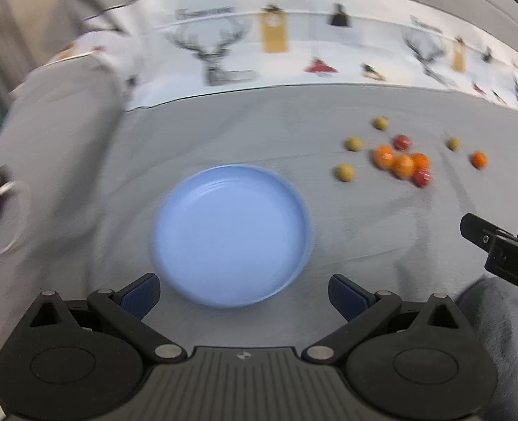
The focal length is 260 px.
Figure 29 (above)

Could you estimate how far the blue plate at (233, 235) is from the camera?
I'd estimate 335 millimeters.

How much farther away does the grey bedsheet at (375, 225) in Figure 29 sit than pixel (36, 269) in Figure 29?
The grey bedsheet at (375, 225) in Figure 29 is 145 millimeters farther back.

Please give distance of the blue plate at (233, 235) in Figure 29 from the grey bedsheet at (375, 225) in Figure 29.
Looks like 200 millimeters.

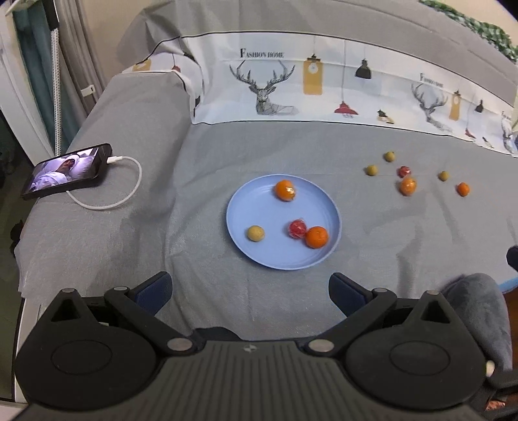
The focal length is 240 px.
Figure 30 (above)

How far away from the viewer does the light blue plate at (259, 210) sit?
About 440 millimeters from the camera.

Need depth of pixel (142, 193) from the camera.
It's about 314 millimeters away.

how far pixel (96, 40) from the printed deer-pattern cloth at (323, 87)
Around 937 millimeters.

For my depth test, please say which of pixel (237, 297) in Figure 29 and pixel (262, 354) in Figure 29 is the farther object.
Farther: pixel (237, 297) in Figure 29

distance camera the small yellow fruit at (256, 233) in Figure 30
Close to 393 millimeters.

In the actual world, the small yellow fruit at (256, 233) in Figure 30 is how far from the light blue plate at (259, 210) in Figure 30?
About 61 millimeters, straight-line.

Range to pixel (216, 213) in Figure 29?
Roughly 352 millimeters from the viewpoint.

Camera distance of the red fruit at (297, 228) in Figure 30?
The depth is 396 millimeters.

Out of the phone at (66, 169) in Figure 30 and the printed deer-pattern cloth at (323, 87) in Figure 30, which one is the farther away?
My answer is the printed deer-pattern cloth.

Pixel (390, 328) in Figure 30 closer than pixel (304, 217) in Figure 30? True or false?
true

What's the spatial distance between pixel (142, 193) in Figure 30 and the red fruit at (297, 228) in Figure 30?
Looks like 248 millimeters.

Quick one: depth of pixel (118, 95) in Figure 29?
Roughly 429 millimeters from the viewpoint.

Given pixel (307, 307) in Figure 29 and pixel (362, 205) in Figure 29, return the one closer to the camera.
Pixel (307, 307) in Figure 29 is in front.

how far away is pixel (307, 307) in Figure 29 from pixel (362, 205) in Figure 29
Straight line: 169 millimeters.

